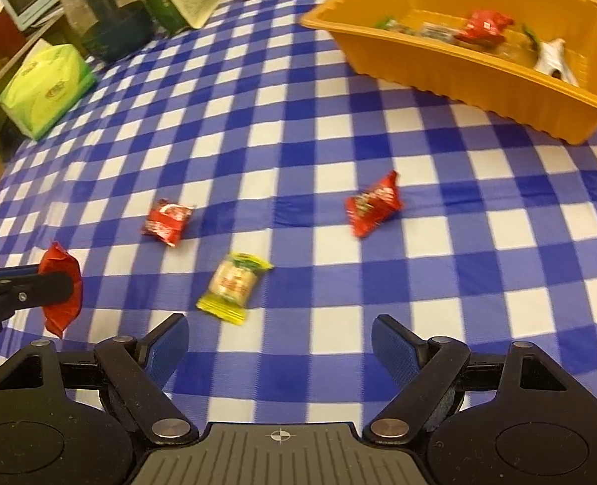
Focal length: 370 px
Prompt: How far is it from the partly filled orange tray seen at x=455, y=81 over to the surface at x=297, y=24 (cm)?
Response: 24 cm.

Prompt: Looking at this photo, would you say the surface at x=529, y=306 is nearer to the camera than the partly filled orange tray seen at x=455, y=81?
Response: Yes.

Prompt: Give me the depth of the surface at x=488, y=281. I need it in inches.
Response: 8 in.

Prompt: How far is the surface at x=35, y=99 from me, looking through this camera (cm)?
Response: 40 cm.

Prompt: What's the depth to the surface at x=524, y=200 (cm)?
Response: 21 cm.

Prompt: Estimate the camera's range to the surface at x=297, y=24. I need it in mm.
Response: 401 mm.

